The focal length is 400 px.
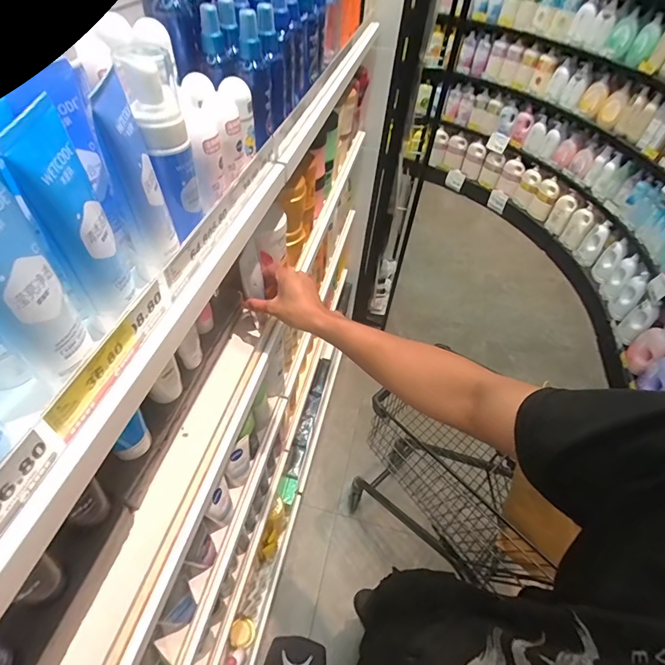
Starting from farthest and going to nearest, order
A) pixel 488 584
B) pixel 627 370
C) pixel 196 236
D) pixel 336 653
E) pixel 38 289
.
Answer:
pixel 627 370 → pixel 336 653 → pixel 488 584 → pixel 196 236 → pixel 38 289

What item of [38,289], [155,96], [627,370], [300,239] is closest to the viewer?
[38,289]

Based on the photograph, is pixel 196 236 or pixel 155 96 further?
pixel 196 236

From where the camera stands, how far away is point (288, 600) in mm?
1572

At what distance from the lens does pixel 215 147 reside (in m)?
0.412

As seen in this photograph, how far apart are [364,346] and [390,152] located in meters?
1.245

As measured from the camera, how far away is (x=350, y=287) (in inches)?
83.39

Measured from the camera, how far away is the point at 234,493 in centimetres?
89.2

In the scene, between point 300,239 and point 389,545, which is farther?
point 389,545

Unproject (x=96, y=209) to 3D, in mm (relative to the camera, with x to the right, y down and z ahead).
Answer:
(-164, -85, 279)

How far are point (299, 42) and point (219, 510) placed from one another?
82.7 centimetres

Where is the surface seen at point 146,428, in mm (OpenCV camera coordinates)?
(-255, 132, 551)

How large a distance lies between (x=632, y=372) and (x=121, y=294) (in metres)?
2.799

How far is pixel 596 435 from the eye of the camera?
0.319m

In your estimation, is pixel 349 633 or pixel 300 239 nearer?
pixel 300 239

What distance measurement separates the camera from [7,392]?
0.294 metres

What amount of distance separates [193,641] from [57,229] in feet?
2.599

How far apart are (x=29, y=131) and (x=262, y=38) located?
387 millimetres

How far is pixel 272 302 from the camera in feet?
2.202

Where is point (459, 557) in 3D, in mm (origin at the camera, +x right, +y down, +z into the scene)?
(390, 691, 1233)

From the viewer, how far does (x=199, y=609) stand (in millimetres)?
746

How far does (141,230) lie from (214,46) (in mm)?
308

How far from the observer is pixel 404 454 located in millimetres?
1335
